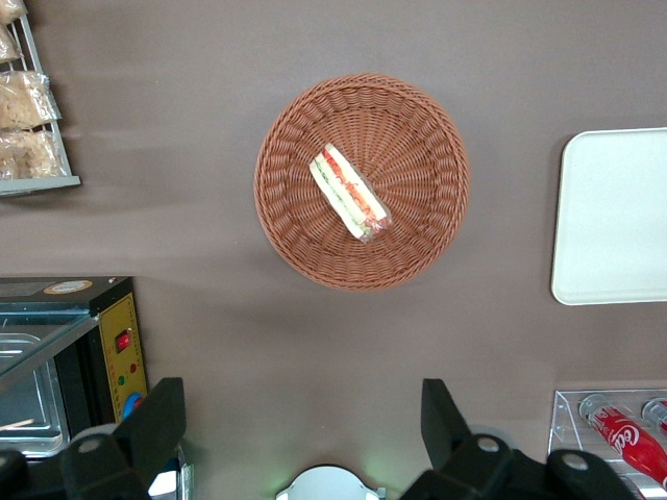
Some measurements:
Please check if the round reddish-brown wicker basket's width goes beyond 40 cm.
Nope.

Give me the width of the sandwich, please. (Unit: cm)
That'd be about 5.3 cm.

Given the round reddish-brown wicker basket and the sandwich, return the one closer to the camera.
That's the sandwich.

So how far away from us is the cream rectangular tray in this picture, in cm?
Roughly 61.3 cm from the viewpoint.

